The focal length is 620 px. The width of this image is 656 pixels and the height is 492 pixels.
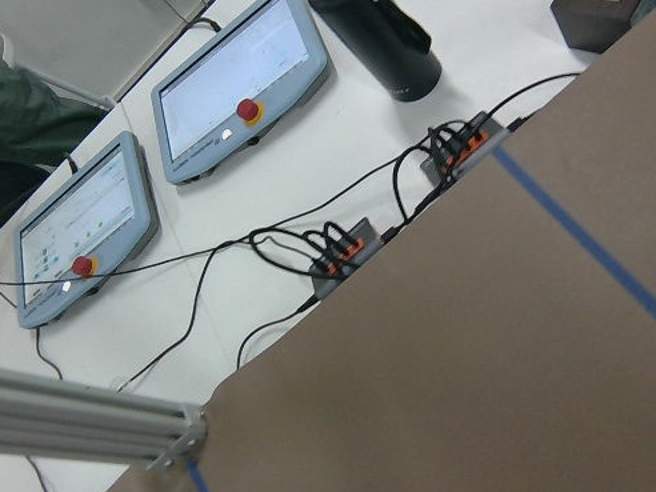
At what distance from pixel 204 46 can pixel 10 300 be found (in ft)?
1.792

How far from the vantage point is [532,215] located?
1.567 feet

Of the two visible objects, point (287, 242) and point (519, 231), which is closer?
point (519, 231)

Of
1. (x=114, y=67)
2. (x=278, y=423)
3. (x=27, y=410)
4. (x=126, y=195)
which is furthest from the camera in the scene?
(x=114, y=67)

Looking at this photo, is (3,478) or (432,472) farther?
(3,478)

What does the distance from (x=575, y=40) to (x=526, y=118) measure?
9.5cm

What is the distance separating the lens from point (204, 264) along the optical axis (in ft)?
2.731

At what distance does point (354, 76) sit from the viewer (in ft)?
2.610

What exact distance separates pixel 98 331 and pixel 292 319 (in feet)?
1.169

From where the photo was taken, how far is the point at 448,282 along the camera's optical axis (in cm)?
49.9

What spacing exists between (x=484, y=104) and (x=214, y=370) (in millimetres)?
444

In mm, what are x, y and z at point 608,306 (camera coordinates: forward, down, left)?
(422, 42, -196)

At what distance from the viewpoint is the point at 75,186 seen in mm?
1035

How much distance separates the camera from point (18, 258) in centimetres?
105.1

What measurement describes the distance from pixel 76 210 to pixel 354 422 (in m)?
0.684

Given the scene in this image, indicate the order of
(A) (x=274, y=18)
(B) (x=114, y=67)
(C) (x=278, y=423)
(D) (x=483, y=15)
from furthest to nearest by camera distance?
1. (B) (x=114, y=67)
2. (A) (x=274, y=18)
3. (D) (x=483, y=15)
4. (C) (x=278, y=423)

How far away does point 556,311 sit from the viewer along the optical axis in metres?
0.442

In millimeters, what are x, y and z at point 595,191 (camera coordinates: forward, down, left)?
(456, -41, -203)

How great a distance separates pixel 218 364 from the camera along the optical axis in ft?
2.479

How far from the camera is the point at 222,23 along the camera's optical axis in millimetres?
1008

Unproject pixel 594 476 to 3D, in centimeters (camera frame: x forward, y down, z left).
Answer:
(39.2, 14.9, -17.2)

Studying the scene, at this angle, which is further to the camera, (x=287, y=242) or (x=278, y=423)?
(x=287, y=242)

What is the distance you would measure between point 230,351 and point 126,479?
0.184 m
